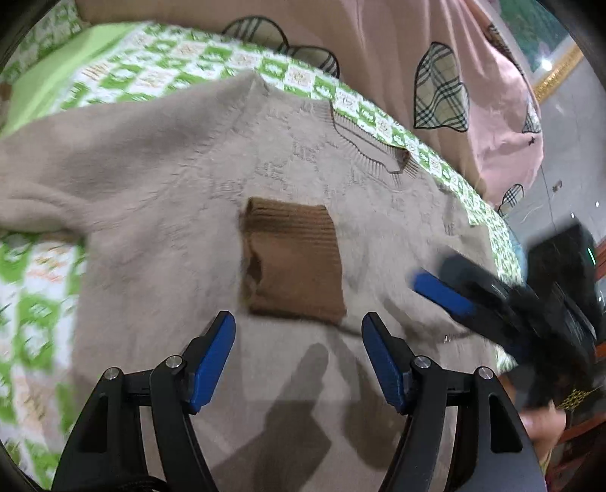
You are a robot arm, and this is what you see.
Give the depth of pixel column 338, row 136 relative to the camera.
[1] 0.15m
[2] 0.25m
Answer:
[2] 0.25m
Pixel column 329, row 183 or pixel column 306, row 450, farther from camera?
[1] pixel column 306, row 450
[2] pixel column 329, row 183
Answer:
[2] pixel column 329, row 183
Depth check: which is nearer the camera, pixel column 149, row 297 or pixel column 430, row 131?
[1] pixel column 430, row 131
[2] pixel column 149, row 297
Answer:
[2] pixel column 149, row 297
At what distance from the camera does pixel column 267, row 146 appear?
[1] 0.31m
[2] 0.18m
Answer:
[2] 0.18m
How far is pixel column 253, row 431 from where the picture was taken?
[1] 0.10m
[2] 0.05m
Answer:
[1] 0.10m
